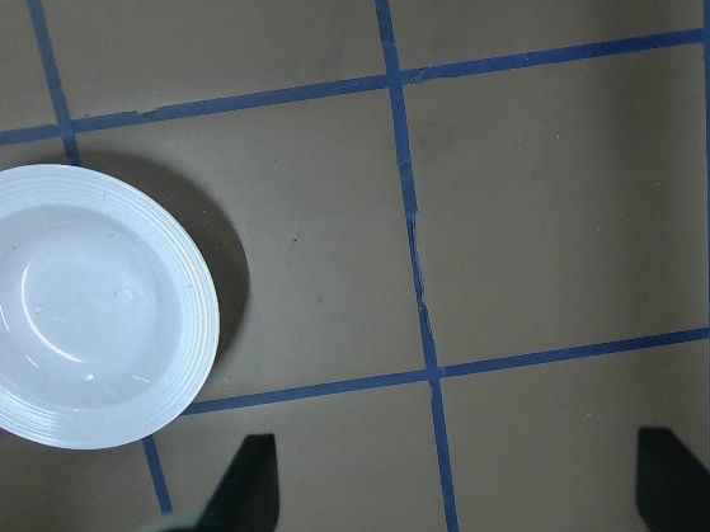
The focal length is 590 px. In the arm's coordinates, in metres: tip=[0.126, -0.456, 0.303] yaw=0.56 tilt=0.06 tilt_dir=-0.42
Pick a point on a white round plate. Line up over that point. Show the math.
White round plate: pixel (108, 300)
Where the gripper would land: (411, 241)
Error right in the picture: about -0.237 m
Error up in the picture: about -0.039 m
Picture right, in the arm's axes = (cos(yaw), sin(yaw)) = (cos(0.56), sin(0.56)) = (0.847, 0.531)
Picture up, in the arm's axes = (-sin(yaw), cos(yaw)) = (-0.531, 0.847)
Move = error right * picture right + error up * picture up = -0.237 * (0.847, 0.531) + (-0.039) * (-0.531, 0.847) = (-0.180, -0.159) m
Target = tip + move = (0.126, -0.456) + (-0.180, -0.159) = (-0.054, -0.615) m
Distance to move = sqrt((-0.180)^2 + (-0.159)^2) = 0.240 m
Lined up already (within 0.02 m)? 0.240 >= 0.02, so no
